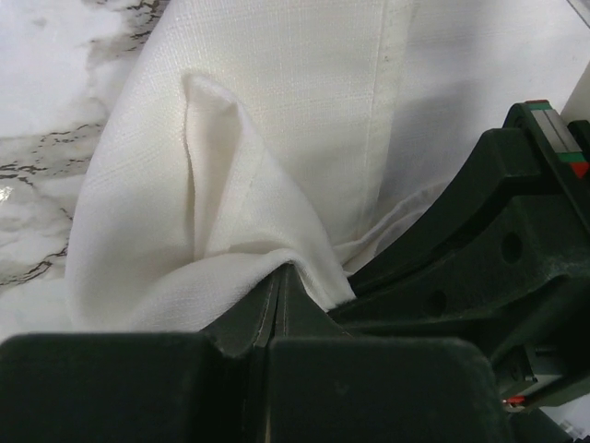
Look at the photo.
what is distance of the point at (241, 142) to the camera
0.12 m
i need the depth for the point at (405, 429)
0.03 m
What's the distance to the point at (501, 220) from the camera position?
0.09 m
